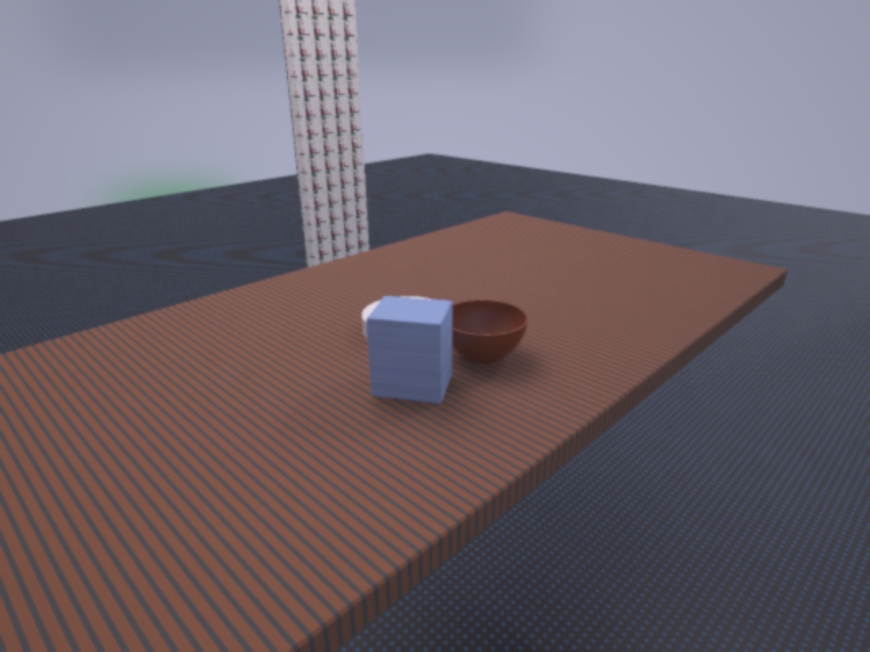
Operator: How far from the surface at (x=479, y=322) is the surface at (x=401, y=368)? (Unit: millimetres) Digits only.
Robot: 164
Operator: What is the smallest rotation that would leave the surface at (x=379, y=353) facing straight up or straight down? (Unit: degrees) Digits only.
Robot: 90
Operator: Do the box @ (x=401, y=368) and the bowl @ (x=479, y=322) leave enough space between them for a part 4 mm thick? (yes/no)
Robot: yes
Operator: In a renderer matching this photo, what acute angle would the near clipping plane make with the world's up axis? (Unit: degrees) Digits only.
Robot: 25
